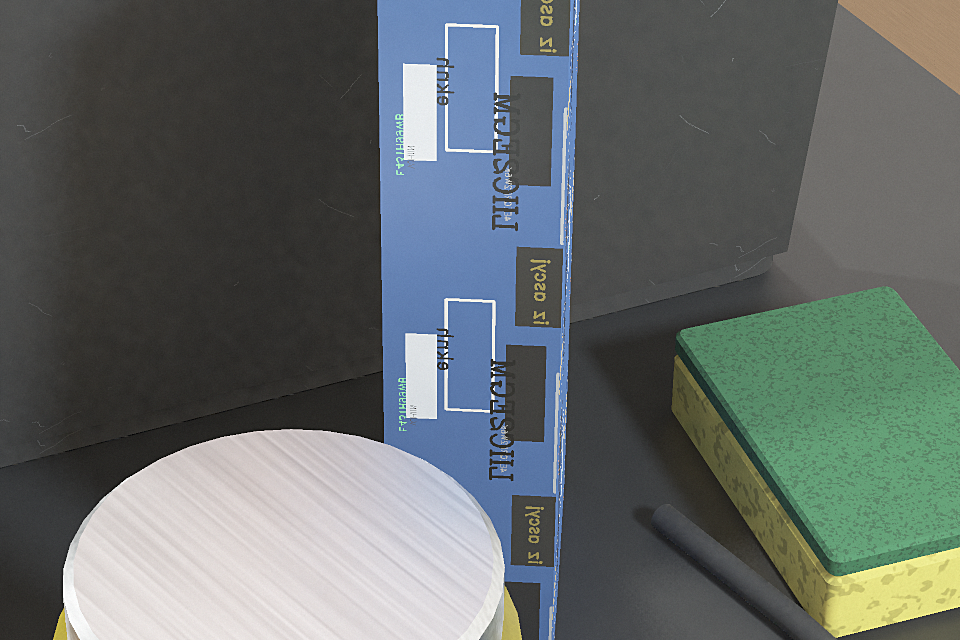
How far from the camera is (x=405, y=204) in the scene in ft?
1.872

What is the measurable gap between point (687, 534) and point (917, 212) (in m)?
0.161

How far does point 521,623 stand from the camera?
2.078ft

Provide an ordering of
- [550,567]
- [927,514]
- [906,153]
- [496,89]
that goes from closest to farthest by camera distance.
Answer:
[496,89]
[550,567]
[927,514]
[906,153]

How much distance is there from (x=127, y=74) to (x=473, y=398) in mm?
116

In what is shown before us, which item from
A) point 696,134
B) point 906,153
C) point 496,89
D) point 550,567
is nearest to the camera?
point 496,89

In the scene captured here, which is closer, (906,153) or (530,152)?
(530,152)

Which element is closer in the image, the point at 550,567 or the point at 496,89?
the point at 496,89

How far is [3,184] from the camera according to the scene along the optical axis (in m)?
0.657

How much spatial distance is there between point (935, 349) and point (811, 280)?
7.3cm

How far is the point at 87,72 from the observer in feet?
2.114

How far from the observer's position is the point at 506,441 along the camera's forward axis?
23.78 inches

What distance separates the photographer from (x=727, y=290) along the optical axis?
30.95 inches

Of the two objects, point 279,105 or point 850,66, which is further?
point 850,66

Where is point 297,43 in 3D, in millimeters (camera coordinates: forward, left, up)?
(663, 41, 62)

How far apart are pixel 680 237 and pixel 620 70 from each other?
68 millimetres

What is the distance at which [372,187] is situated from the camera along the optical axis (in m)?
0.705

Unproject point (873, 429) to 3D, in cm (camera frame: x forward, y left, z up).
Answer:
(69.7, -9.3, -2.6)

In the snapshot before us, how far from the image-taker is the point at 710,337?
28.59 inches

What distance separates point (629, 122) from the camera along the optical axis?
0.726 metres

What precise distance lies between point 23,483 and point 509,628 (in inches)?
8.39

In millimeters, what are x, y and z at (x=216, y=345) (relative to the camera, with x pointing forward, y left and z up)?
(722, 64, -6)

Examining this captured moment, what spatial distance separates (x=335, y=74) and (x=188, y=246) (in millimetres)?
56
